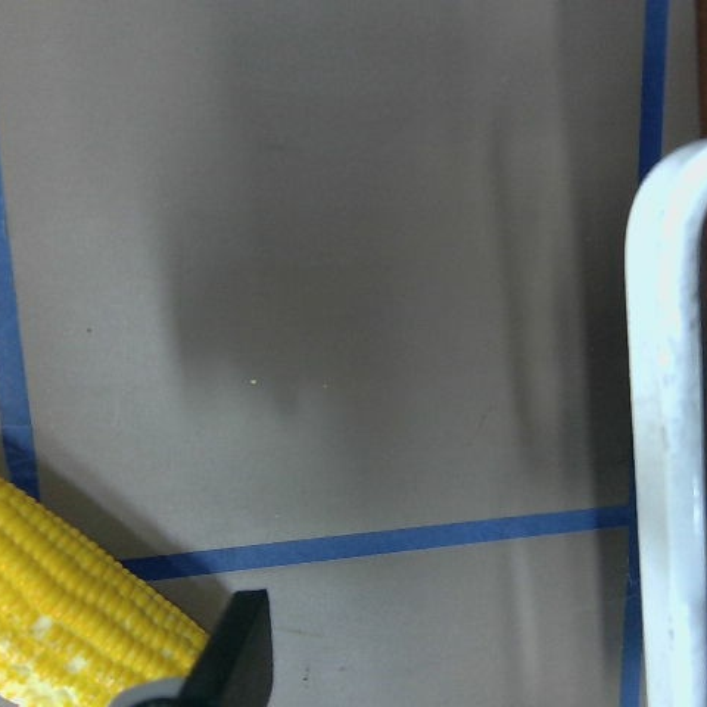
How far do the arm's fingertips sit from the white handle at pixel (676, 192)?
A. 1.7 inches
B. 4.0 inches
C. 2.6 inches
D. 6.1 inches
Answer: B
